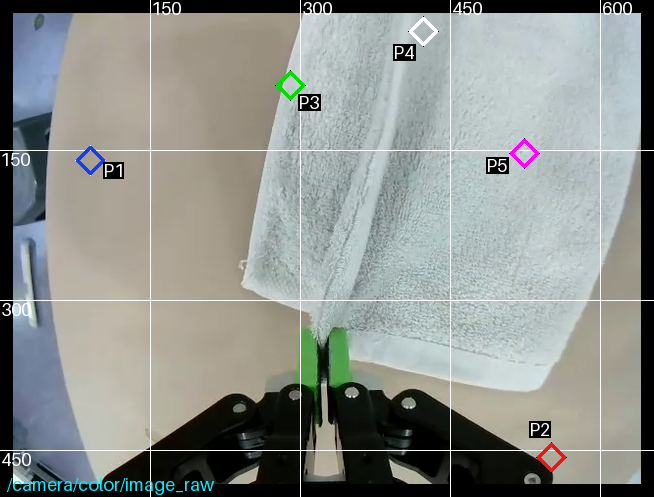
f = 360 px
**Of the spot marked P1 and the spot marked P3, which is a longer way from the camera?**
spot marked P1

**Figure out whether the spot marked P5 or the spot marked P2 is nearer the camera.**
spot marked P5

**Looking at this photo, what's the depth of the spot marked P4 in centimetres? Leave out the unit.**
13.7

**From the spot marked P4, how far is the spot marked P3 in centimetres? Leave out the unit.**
6.8

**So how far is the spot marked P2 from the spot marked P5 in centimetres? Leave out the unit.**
24.3

